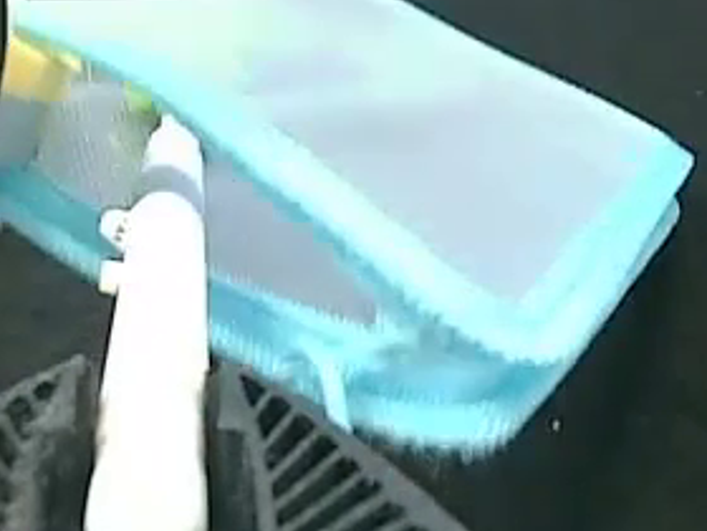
- What's the as-the-crow-flies distance from the white pen seen at column 145, row 380 to point column 31, row 152?
- ~90 mm
- How much farther than point column 326, row 347 is point column 667, row 385 from the camera?
- ~129 mm
- What distance is the white pen seen at column 145, row 380 from the camera at?
- ~127 mm
- Distance of point column 77, row 302 from the lens?
- ~303 mm
- Any idea how far point column 1, row 261 is from point column 34, row 340?
- ~27 mm
- Work out how far point column 1, row 261 is from the camera's viewpoint.
- ~306 mm
- what depth is point column 34, row 340 at
- ~295 mm
- I want to know how far point column 667, row 385 is from point column 77, row 302.
- ~158 mm
